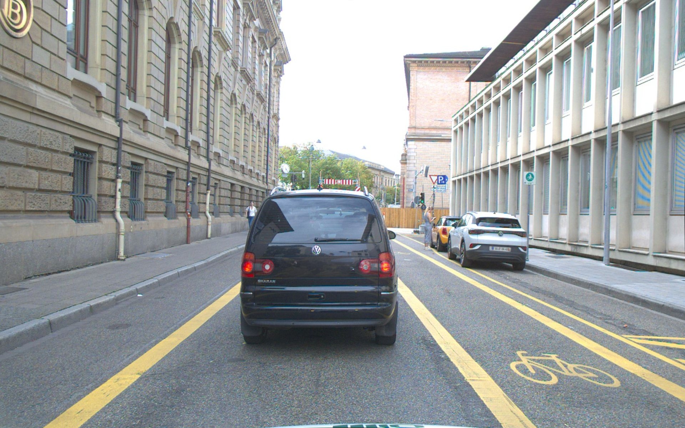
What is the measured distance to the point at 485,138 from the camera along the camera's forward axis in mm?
35112

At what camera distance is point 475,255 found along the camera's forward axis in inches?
652

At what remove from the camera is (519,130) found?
1143 inches

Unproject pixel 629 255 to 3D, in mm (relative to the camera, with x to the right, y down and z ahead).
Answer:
(8295, 1257, 16950)

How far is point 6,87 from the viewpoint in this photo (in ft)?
31.5

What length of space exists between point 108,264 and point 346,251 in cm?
987

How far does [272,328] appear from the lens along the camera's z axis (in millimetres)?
5992

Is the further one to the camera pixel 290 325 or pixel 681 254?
pixel 681 254

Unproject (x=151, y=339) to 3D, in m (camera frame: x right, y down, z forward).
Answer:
(-2.35, 1.47, 6.88)

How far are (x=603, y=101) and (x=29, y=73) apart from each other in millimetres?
17057

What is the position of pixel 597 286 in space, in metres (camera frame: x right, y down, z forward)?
(5.62, 1.63, 13.02)

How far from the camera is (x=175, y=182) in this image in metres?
20.9

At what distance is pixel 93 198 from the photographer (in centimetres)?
1373

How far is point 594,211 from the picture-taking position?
1950 centimetres

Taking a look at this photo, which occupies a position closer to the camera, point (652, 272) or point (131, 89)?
point (652, 272)

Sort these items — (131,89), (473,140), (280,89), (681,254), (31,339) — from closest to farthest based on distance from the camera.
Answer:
(31,339) < (681,254) < (131,89) < (473,140) < (280,89)

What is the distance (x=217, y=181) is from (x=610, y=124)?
18.0 m

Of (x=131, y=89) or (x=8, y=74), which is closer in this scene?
(x=8, y=74)

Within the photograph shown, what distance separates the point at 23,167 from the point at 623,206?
16.0m

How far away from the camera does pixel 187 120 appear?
22069 millimetres

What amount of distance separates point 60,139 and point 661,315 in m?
11.7

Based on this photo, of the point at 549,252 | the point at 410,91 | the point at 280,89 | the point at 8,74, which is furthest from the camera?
the point at 410,91

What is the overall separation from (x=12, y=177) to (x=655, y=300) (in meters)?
11.7
